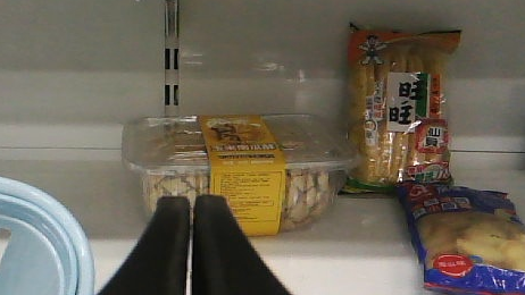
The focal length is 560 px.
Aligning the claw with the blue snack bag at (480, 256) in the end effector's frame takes 24 cm right and 22 cm down.
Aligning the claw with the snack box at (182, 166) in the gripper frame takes 1 cm left and 18 cm down.
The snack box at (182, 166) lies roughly 42 cm from the fingertips.
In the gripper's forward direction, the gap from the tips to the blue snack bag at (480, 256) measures 29 cm.
